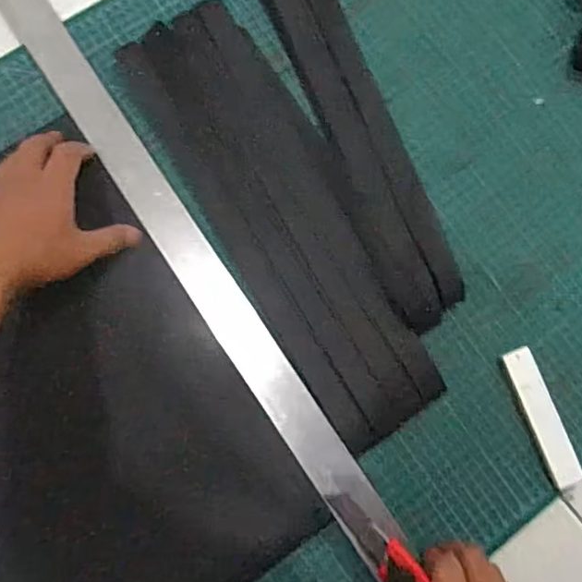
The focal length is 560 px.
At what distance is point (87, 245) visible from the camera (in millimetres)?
439

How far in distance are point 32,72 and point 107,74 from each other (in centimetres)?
7.0

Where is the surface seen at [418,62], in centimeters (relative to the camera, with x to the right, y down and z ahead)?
(12.0, -21.6, 50.1)

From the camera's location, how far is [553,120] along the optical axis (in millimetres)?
498

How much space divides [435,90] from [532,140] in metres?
0.103

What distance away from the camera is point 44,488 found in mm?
496

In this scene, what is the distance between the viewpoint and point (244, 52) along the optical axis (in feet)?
1.656

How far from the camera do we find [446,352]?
483 mm

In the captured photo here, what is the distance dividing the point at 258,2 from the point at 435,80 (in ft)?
0.605

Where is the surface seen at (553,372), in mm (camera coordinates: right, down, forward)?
(232, 71, 488)

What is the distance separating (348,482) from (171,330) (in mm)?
195

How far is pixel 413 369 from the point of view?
1.587ft

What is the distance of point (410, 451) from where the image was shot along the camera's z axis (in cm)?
48.5

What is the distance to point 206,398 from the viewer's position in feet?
1.642

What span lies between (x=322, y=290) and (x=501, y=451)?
0.205 meters

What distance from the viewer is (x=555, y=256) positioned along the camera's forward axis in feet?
1.634

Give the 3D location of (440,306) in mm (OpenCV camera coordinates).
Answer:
(130, 12, 482)

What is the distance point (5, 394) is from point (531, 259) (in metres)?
0.462
